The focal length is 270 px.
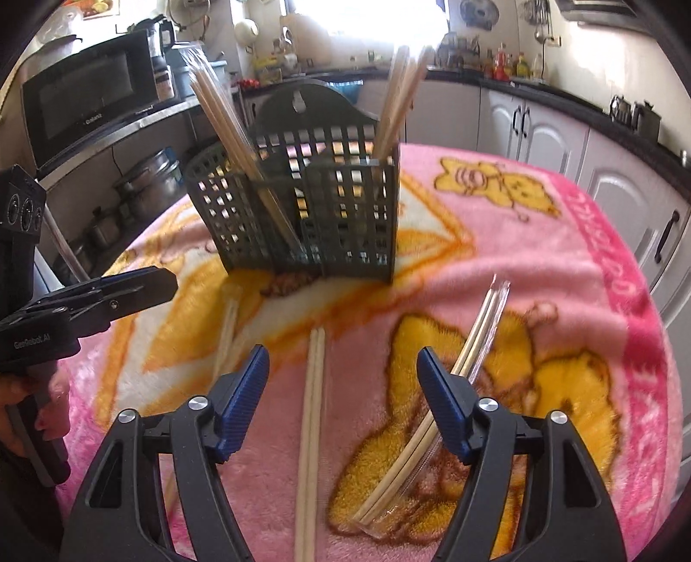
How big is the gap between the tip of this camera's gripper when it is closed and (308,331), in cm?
7.3

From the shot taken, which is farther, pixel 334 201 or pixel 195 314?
pixel 195 314

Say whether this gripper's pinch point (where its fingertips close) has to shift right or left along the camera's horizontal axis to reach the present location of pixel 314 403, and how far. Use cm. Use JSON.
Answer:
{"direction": "left", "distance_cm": 1.9}

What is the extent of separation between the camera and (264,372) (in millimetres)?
111

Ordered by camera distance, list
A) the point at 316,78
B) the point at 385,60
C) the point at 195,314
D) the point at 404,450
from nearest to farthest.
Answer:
the point at 404,450 < the point at 195,314 < the point at 316,78 < the point at 385,60

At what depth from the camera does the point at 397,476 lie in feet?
0.384

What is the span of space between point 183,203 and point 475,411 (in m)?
0.534

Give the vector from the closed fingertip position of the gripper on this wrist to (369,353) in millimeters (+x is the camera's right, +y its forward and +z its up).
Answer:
(17, 49, -12)

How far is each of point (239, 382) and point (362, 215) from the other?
13.7 centimetres

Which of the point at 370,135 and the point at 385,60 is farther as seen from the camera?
the point at 385,60

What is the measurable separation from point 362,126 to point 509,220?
21.2 cm

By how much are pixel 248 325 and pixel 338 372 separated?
87 millimetres

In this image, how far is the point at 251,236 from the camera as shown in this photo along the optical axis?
0.731 ft

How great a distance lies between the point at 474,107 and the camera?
1032 mm

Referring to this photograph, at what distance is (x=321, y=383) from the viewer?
0.166 m

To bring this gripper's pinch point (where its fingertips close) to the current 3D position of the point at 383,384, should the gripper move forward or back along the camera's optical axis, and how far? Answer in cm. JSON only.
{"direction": "forward", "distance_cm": 3.3}

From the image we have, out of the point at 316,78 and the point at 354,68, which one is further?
the point at 354,68

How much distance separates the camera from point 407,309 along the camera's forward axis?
7.91 inches

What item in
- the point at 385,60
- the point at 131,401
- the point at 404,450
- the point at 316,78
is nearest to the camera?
the point at 404,450

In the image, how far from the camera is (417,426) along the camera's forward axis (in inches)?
5.47

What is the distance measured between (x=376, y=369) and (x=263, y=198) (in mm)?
150

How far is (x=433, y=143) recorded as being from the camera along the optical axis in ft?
4.037

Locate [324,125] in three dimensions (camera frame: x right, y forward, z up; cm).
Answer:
(-1.6, 20.1, 13.8)

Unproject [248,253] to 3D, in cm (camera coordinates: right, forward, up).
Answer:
(-9.0, 24.1, 2.9)

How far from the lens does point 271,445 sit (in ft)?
0.454

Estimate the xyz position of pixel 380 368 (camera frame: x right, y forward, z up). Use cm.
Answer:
(2.5, 17.0, -5.6)

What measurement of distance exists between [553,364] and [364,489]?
0.159 metres
